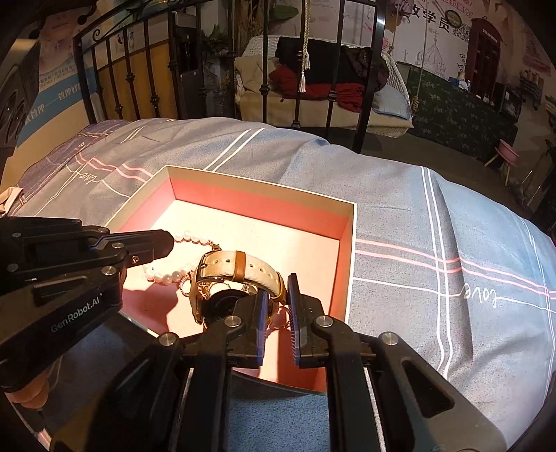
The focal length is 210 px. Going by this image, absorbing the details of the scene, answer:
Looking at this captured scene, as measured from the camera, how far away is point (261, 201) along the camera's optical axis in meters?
0.201

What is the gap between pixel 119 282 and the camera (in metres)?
0.068

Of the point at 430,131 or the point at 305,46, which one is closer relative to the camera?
the point at 305,46

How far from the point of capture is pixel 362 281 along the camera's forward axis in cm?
17.3

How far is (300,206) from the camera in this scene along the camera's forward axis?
19.3 cm

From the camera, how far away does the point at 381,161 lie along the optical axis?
1.035 ft

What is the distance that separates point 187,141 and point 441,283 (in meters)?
0.408

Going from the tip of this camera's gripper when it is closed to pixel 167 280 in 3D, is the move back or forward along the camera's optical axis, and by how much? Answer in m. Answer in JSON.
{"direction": "forward", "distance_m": 0.035}

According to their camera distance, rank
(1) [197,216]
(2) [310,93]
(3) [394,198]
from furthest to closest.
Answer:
(2) [310,93] > (3) [394,198] > (1) [197,216]

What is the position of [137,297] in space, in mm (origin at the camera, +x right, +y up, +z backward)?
(-122, -64, -152)

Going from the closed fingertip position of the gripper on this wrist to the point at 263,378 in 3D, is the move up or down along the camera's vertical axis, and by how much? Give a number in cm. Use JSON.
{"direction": "down", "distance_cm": 6.9}

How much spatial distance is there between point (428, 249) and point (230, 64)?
0.729 m

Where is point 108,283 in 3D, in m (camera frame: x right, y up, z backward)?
(-0.065, -0.022, -0.061)

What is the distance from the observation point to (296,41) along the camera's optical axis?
990 millimetres

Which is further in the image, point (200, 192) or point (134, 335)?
point (200, 192)

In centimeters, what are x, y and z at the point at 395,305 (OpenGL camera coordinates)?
(10.3, -6.9, -15.4)

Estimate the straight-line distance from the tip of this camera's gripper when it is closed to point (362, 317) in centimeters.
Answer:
8.0

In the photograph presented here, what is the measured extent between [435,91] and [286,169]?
2256 millimetres

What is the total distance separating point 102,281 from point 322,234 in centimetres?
18.6

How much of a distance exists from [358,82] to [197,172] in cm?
131.5

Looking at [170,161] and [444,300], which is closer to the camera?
[444,300]

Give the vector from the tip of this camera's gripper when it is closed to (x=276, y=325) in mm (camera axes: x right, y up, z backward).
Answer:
(-1, -37, -15)

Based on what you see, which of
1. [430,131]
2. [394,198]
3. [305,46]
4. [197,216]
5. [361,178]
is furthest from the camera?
[430,131]

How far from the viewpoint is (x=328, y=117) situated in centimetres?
65.8

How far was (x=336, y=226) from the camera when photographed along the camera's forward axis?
0.642ft

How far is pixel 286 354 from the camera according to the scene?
0.434ft

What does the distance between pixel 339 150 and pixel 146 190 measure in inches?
11.24
